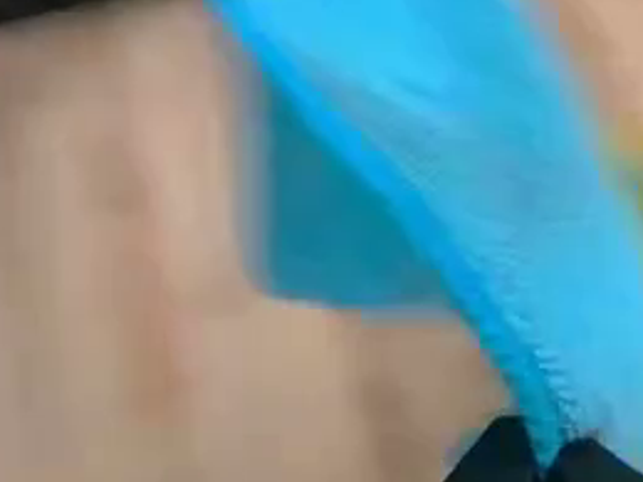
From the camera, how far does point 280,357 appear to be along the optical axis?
498 mm

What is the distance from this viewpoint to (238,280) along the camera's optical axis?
0.530m

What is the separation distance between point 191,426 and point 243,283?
0.314 feet

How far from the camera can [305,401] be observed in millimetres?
482

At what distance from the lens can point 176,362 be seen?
509 millimetres

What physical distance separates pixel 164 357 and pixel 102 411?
0.047 m

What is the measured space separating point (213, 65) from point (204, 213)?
0.125 m

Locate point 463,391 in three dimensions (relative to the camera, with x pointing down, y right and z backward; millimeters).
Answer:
(89, 84, -467)

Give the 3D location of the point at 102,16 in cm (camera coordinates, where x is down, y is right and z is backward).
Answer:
(-16.6, -15.8, -66.2)

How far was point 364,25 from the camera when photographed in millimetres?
153

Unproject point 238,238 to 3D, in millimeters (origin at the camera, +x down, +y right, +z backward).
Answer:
(-1, -51, -545)

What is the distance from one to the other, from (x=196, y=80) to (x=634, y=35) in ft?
1.047

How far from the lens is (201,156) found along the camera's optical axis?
0.582 m

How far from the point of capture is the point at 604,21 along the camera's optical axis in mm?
585

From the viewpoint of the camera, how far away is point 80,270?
55.2cm

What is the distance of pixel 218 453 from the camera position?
1.559ft

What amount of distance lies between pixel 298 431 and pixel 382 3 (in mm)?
354
